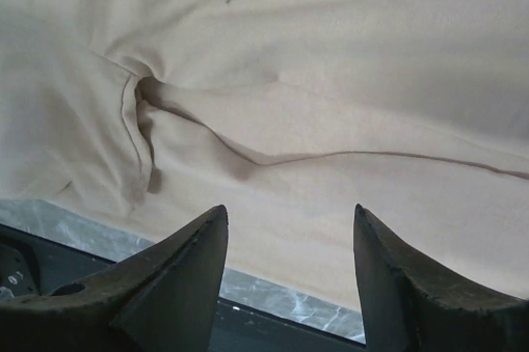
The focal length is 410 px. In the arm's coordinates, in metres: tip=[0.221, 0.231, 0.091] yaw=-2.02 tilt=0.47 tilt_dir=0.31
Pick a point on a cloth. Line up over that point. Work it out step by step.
Cloth: pixel (289, 72)
Going straight down, the gripper lands at: (345, 129)
Offset right in the picture ≈ -0.029 m
Offset up in the picture ≈ 0.028 m
Picture right, in the arm's axes = (cos(yaw), sin(yaw)) = (cos(-2.02), sin(-2.02)) = (-0.434, -0.901)
Picture up, in the arm's axes = (-sin(yaw), cos(yaw)) = (0.901, -0.434)
Move = offset right · picture right + offset up · picture up = -0.029 · (-0.434, -0.901) + 0.028 · (0.901, -0.434) = (0.038, 0.014) m
Target = tip + move = (0.221, 0.231) + (0.038, 0.014) = (0.259, 0.245) m
Length of the move = √(0.038² + 0.014²) = 0.040 m
Lined up before moving (within 0.02 m)? 0.040 ≥ 0.02, so no
